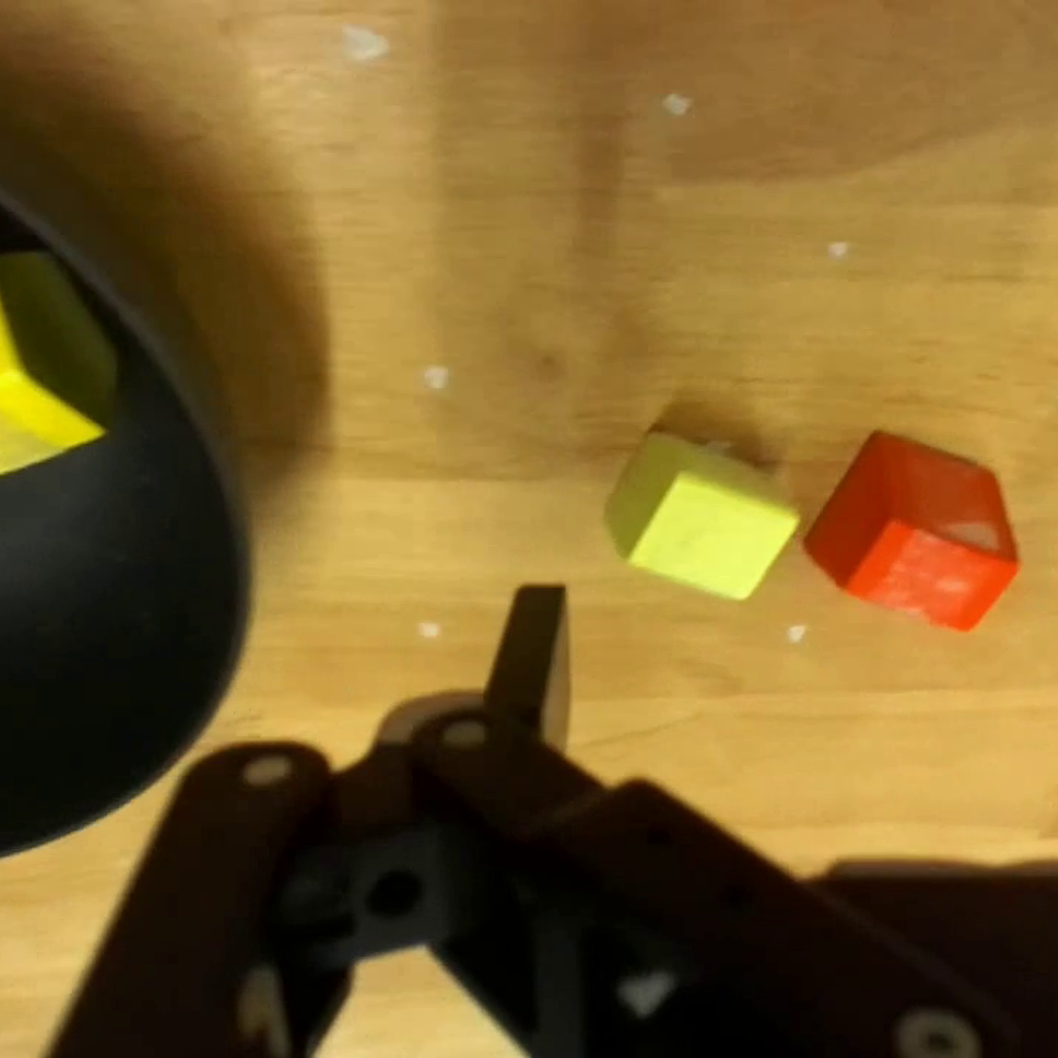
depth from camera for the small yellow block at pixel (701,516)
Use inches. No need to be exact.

~10 inches

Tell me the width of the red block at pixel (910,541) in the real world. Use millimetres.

~49 millimetres

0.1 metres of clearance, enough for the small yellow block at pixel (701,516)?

yes

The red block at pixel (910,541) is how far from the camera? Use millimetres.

~262 millimetres

